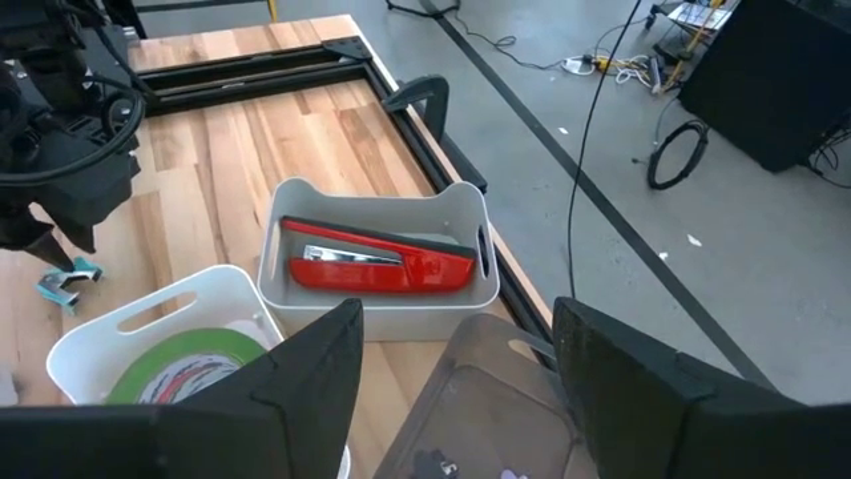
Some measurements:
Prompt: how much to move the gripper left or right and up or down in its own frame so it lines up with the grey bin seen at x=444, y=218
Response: right: 0.5 in, then down: 3.2 in

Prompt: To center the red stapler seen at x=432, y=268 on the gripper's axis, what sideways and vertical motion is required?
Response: left: 0.1 in, then down: 4.3 in

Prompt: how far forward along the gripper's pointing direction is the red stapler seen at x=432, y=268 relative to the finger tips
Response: 10.8 in

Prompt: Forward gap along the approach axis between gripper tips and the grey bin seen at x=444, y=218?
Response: 13.2 in

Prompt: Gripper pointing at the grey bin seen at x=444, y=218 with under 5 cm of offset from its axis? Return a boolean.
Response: false

